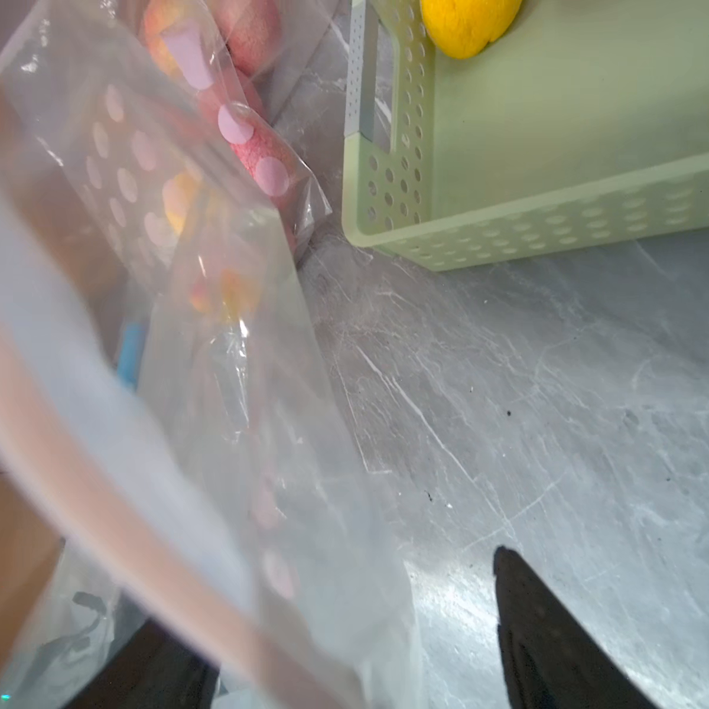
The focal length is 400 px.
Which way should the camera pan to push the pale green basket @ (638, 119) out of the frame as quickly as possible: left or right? left
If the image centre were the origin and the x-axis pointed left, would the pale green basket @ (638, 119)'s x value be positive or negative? negative
